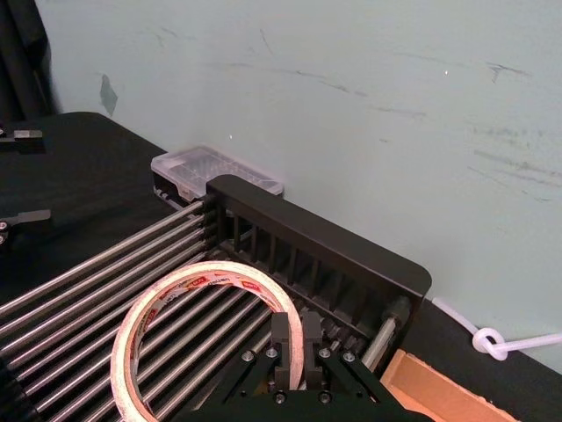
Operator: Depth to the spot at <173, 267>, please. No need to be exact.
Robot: 33 cm.
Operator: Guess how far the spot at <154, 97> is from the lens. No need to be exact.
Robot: 55 cm.
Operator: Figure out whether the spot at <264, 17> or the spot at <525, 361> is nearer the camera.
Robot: The spot at <525, 361>.
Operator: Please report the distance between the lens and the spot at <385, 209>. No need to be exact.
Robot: 34 cm.
